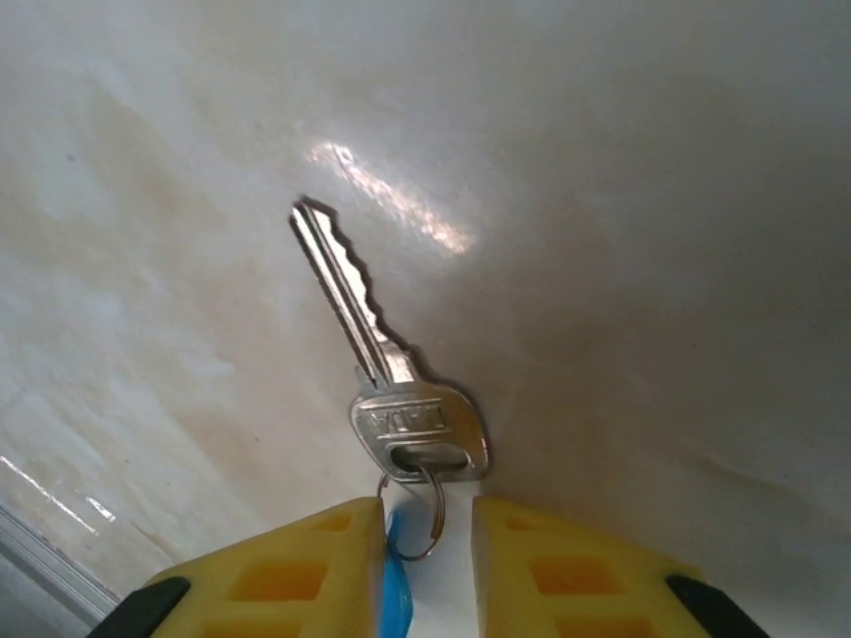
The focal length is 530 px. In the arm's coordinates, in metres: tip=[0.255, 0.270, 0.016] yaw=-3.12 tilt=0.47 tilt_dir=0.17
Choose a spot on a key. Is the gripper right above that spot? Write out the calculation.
Key: at (412, 419)
Where the gripper would land: (443, 498)
Gap right in the picture ≈ -0.006 m
Gap up in the picture ≈ 0.018 m
Picture right, in the arm's axes = (cos(yaw), sin(yaw)) = (cos(-3.12), sin(-3.12)) = (-1.000, -0.022)
Picture up, in the arm's axes = (-sin(yaw), cos(yaw)) = (0.022, -1.000)
Move = gap right × picture right + gap up × picture up = -0.006 × (-1.000, -0.022) + 0.018 × (0.022, -1.000) = (0.006, -0.018) m
Target = tip + move = (0.255, 0.270) + (0.006, -0.018) = (0.261, 0.252) m
Length of the move = √(0.006² + (-0.018)²) = 0.019 m
Lined up (within 0.02 m)? 0.019 < 0.02, so yes
